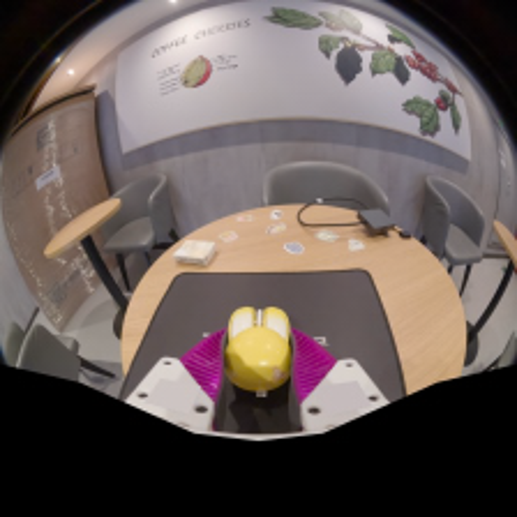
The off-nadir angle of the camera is 53°.
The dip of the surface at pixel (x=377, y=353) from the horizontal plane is 1°.
